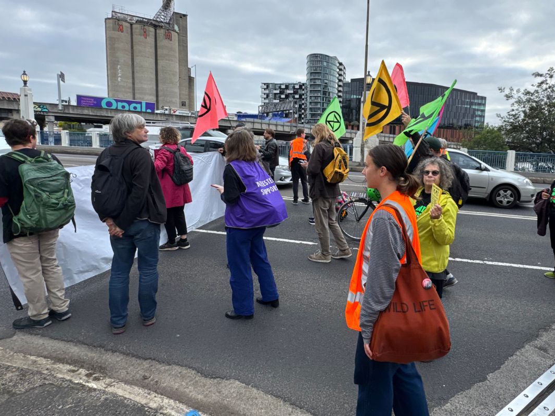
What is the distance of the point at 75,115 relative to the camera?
5785cm

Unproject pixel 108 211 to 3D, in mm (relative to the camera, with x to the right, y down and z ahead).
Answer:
(-1379, 32, 3308)

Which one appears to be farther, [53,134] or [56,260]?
[53,134]

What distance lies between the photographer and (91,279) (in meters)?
4.85

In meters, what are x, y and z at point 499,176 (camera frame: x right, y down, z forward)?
(5.81, -0.83, 10.47)

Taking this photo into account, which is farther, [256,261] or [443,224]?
[256,261]

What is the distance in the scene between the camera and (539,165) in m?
19.4

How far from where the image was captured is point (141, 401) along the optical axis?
2631 millimetres

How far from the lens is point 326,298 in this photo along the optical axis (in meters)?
4.37

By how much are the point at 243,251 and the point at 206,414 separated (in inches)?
58.0

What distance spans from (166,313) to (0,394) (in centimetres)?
149

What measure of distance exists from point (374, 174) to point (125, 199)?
2188mm

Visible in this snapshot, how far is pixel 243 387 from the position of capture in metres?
2.82

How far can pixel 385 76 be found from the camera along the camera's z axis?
4.69 metres

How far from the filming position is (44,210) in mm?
3423

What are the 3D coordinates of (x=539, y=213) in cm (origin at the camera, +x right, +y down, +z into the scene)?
(332, 8, 505)

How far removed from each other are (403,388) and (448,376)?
118 cm

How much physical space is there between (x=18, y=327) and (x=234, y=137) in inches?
102

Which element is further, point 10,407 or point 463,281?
point 463,281

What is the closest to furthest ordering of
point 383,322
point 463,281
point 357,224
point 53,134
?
point 383,322
point 463,281
point 357,224
point 53,134

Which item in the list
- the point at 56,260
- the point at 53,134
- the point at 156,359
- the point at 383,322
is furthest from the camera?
the point at 53,134

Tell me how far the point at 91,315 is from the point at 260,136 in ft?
225

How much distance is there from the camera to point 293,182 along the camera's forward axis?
10.1 m
